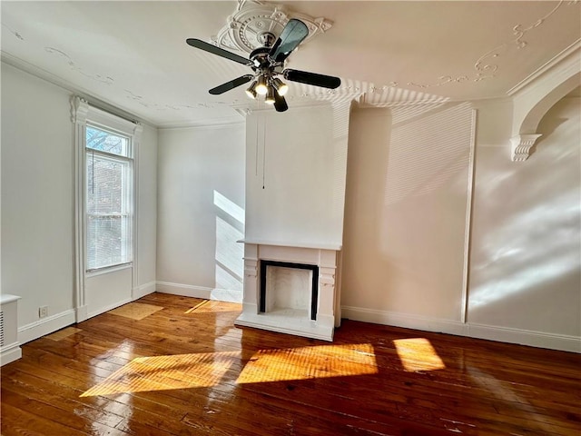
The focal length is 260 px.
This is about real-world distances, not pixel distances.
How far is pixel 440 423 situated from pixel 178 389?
1.94 metres

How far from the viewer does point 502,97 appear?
282cm

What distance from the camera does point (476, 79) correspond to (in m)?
2.46

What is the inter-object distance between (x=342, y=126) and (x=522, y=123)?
183 cm

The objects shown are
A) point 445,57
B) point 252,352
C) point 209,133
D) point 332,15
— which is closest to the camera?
point 332,15

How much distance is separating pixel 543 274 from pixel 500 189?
1028 millimetres

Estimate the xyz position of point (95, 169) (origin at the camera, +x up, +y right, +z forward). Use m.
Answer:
(0.62, -2.48, 3.26)

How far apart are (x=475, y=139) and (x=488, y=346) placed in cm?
232

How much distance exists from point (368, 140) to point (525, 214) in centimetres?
192

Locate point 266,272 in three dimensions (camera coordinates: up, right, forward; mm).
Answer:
(-714, -313, 3326)

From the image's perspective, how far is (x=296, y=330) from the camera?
2965 mm

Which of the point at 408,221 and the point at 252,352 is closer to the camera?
the point at 252,352

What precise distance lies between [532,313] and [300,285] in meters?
2.61

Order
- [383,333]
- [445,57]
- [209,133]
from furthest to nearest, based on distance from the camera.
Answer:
[209,133], [383,333], [445,57]

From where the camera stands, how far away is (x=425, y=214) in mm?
3113

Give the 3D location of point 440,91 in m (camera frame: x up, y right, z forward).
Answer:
(1.34, 1.59, 2.71)

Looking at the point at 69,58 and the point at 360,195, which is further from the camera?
the point at 360,195

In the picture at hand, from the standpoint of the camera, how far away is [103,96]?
310cm

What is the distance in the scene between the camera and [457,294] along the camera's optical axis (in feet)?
10.00

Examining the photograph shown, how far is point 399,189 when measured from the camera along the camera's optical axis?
318cm

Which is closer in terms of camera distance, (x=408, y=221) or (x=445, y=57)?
(x=445, y=57)

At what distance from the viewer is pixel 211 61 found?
88.7 inches

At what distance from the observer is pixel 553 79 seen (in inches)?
90.2
